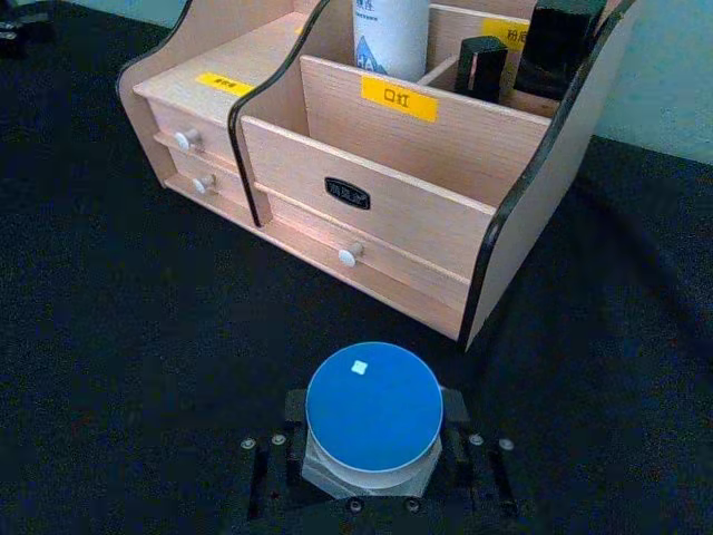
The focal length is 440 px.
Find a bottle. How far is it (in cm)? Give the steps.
Position in the image: (390, 27)
Opposite edges: (354, 40), (427, 40)
Span in the image = 427 - 354 = 73 px
Real span: about 4.3 cm
Distance = focal length * real span / span in the image = 440 * 4.3 / 73 = 25.9 cm
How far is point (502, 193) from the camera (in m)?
0.247
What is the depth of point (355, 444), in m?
0.140
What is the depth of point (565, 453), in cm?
20.5
